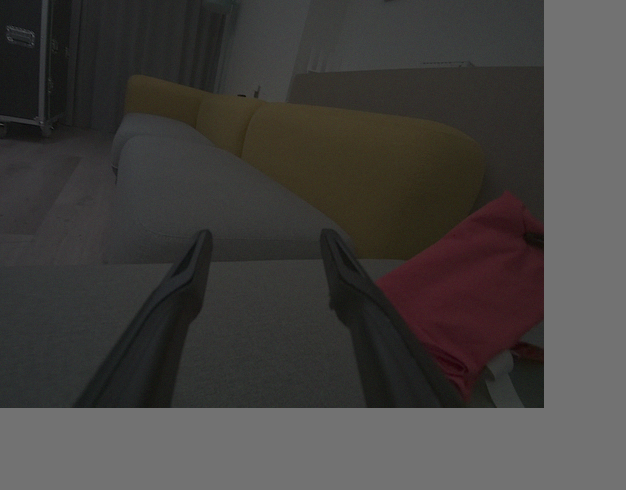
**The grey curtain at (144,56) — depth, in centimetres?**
299

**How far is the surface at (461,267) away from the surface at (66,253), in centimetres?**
107

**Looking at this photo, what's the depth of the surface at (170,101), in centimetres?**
246

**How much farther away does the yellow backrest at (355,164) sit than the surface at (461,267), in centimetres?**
56

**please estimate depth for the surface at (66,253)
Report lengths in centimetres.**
89

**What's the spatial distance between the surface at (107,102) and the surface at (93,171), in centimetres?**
170

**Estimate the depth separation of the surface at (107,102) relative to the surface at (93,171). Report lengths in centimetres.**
128

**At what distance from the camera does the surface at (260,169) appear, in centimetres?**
139

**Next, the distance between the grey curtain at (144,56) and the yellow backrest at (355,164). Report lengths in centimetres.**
307

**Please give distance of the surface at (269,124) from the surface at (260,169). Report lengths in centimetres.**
22

